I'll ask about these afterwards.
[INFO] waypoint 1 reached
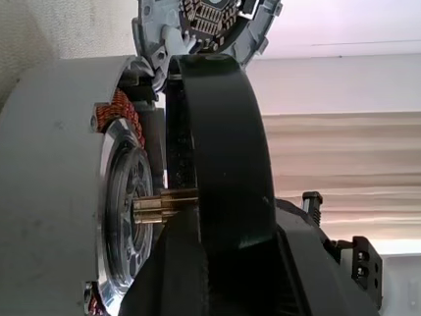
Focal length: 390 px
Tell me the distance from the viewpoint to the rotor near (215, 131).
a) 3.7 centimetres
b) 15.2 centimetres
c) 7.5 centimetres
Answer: c)
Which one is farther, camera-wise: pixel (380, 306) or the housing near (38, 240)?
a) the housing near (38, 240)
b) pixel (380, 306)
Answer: b)
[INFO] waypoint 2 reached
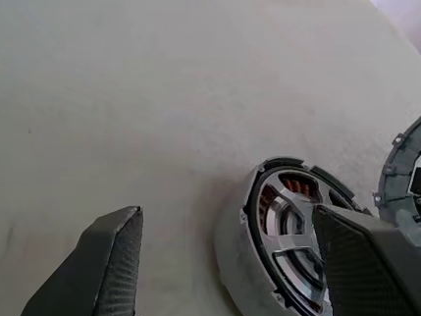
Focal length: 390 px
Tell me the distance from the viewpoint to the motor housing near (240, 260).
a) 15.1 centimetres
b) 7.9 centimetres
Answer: a)
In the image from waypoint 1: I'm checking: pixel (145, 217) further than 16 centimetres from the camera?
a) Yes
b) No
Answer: b)
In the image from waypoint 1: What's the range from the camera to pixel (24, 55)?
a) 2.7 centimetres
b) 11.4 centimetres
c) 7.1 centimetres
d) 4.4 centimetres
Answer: b)
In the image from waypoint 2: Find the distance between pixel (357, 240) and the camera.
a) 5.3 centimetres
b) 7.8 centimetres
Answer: b)
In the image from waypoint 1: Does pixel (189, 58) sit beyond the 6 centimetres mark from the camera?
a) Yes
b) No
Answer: a)
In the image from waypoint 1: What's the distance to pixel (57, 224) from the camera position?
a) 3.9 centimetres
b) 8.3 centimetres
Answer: b)
